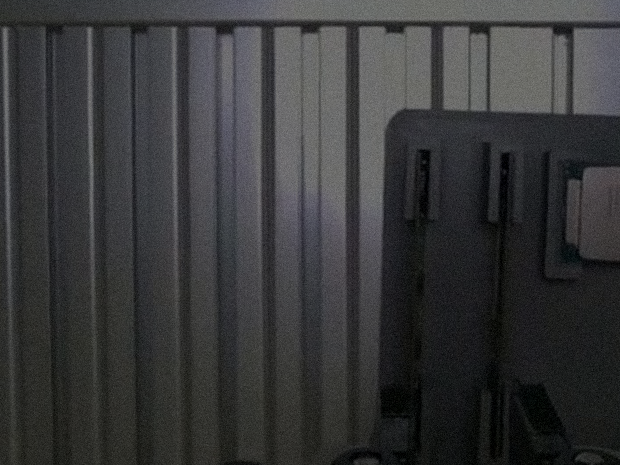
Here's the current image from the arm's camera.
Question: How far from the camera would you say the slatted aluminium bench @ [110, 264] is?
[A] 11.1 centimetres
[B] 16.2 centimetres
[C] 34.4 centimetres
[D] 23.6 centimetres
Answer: [C]

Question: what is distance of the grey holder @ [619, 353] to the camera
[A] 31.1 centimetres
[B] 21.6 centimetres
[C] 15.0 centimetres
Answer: [A]

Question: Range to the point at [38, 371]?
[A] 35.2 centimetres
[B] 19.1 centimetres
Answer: [A]

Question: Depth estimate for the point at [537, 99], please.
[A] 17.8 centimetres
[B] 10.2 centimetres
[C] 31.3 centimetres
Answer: [C]

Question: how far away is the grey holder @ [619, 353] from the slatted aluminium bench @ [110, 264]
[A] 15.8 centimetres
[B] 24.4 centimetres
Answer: [B]

